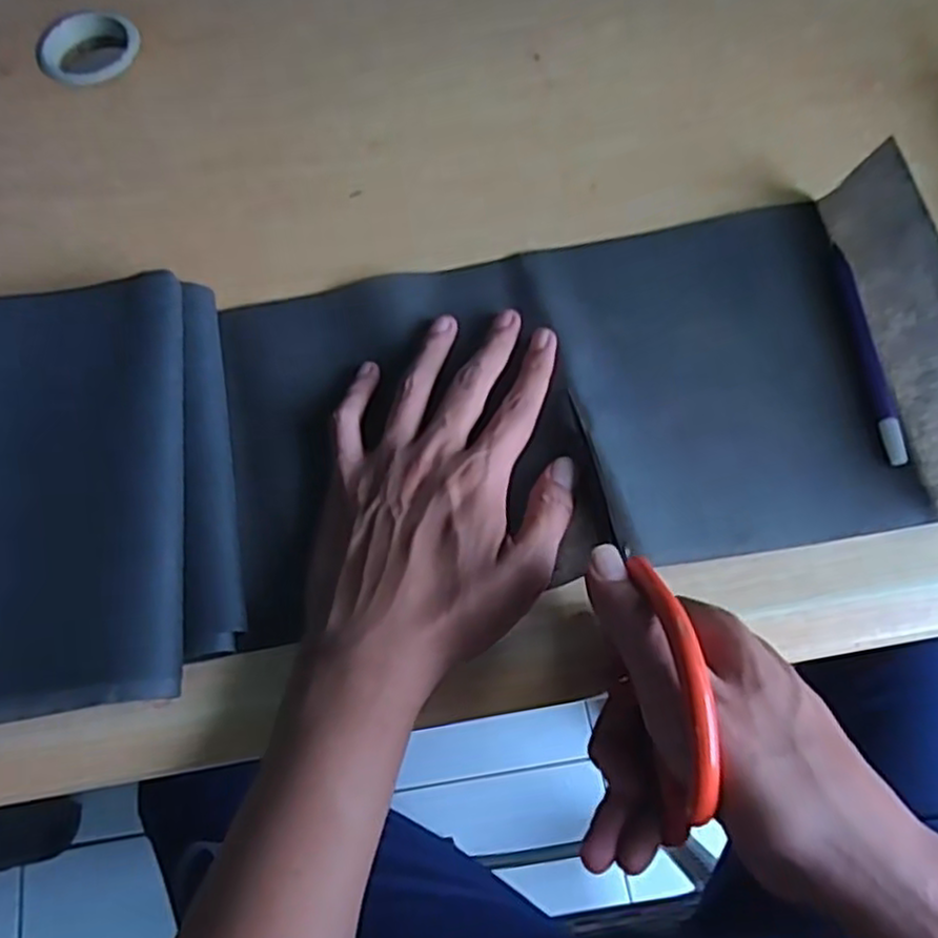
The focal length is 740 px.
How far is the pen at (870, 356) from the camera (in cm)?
40.7
